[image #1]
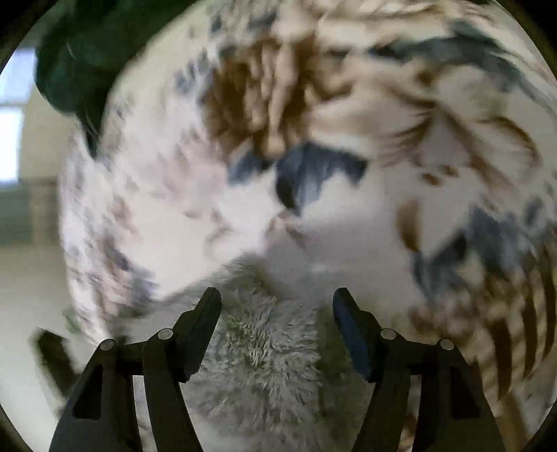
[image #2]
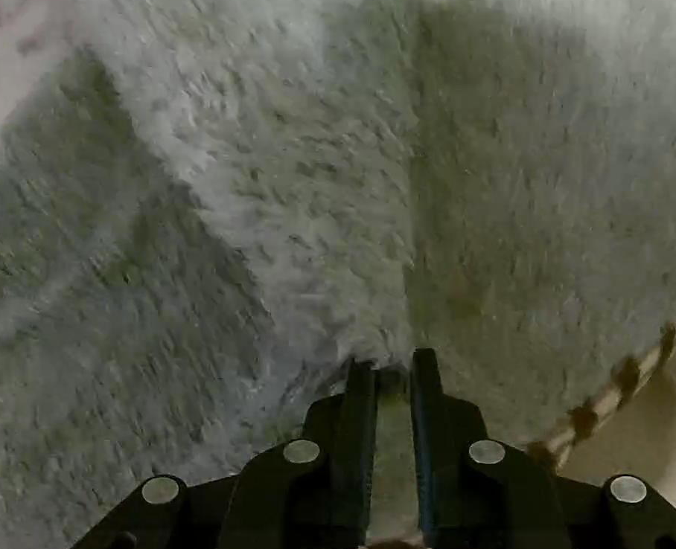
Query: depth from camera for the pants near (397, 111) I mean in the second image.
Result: about 19.0 centimeters
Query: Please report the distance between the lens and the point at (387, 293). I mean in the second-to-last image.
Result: about 13.2 centimeters
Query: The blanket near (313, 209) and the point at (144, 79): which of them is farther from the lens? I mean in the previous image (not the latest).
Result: the point at (144, 79)
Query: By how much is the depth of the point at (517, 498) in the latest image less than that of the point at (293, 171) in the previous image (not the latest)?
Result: 9.7 centimeters
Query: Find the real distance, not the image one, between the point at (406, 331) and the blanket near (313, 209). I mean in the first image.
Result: about 11.8 centimeters
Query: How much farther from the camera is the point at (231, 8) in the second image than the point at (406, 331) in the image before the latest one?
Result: 7.0 centimeters
